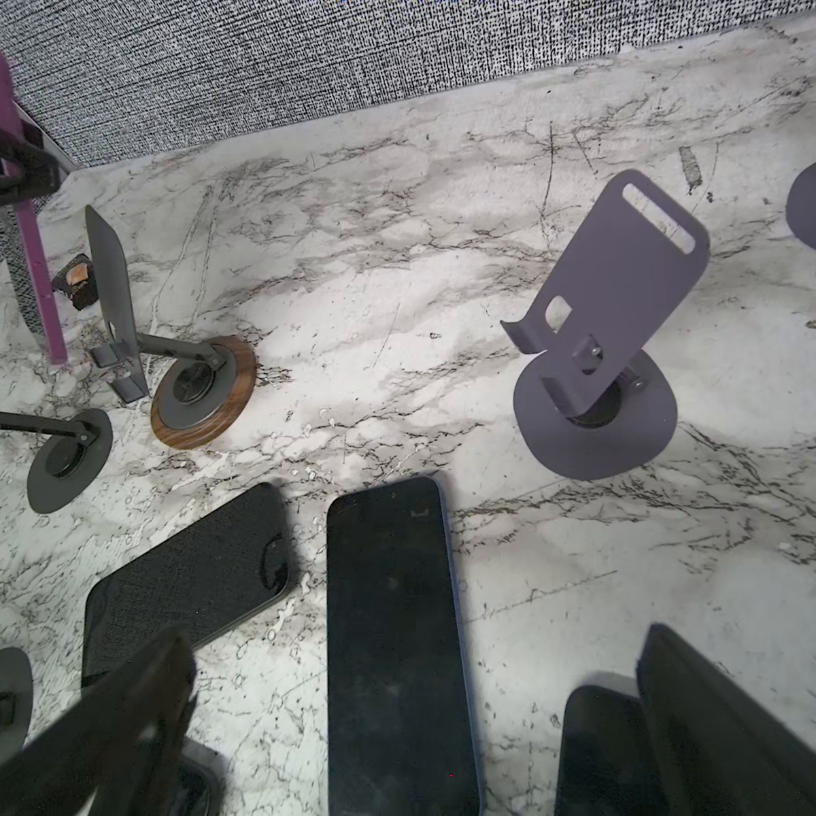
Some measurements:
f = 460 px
sideways move needed to align with the purple stands located at [625, 262]? Use inches. -> For the purple stands located at [625, 262]: 3.2 in right.
Exercise: find the lateral displacement from the fingertips to the stand located at [198, 390]. Use inches. -> Close to 7.1 in left.
How far is it, along the gripper's heading, from the fingertips to the purple stands located at [625, 262]? Use inches. -> Approximately 5.1 in.
Give the up/down error between the gripper's forward axis and the purple stands located at [625, 262], measured in the wrist camera view. Use inches. -> Approximately 2.0 in up.
Going 13 in along the direction the fingers point: short of the stand located at [198, 390] still? (yes/no) -> No
